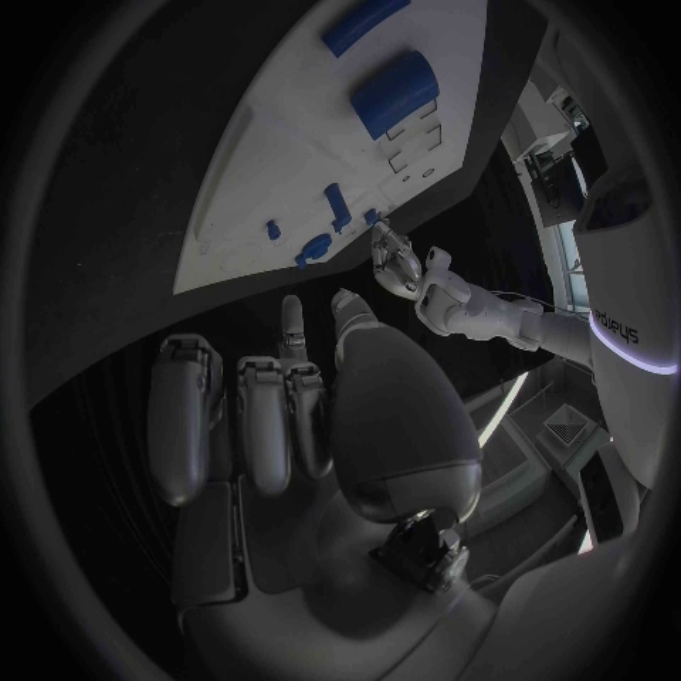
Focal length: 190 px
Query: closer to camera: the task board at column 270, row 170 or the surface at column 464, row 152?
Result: the task board at column 270, row 170
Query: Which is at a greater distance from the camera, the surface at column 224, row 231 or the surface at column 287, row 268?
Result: the surface at column 287, row 268
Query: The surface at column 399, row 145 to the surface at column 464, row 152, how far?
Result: 20.1 centimeters
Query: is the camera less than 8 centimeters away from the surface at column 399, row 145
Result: no
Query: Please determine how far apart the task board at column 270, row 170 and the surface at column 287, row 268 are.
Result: 29.0 centimeters
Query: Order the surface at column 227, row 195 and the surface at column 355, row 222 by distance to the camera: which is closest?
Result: the surface at column 227, row 195
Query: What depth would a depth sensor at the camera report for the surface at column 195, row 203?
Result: 12.3 centimeters
